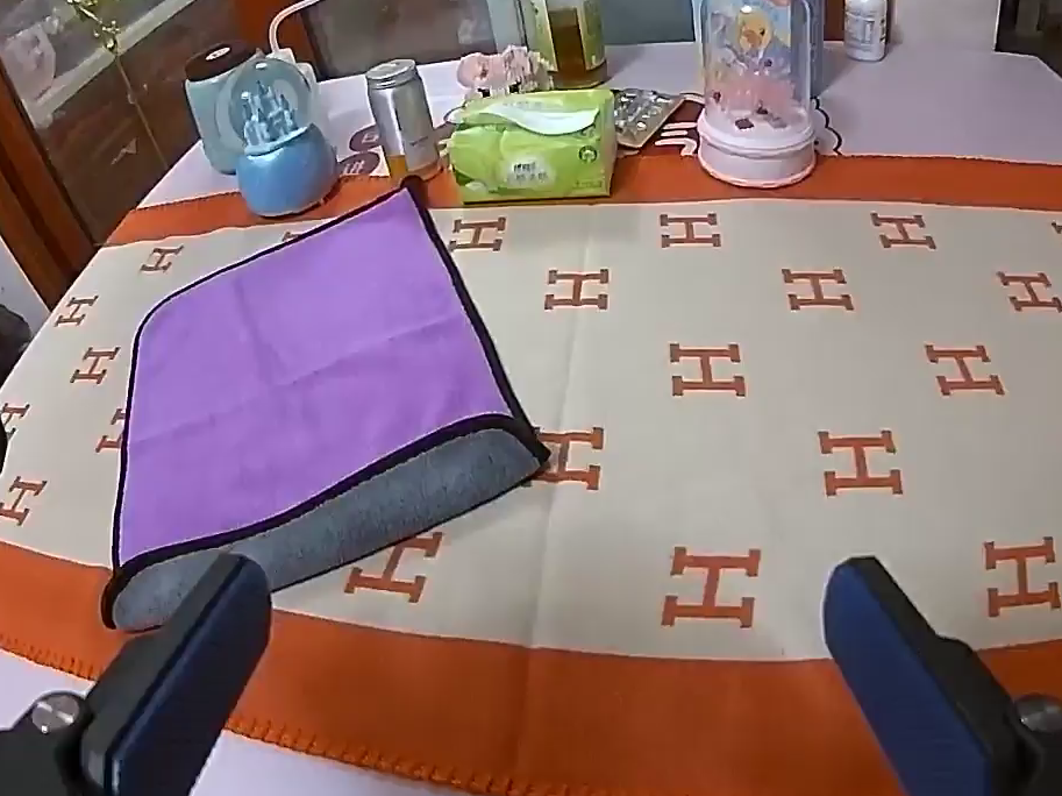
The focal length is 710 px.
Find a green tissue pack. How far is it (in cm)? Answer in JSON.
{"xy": [547, 144], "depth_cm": 56.6}
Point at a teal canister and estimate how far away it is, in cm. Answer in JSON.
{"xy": [205, 76], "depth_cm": 68.1}
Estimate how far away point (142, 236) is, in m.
0.705
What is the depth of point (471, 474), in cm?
39.7
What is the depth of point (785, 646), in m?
0.314
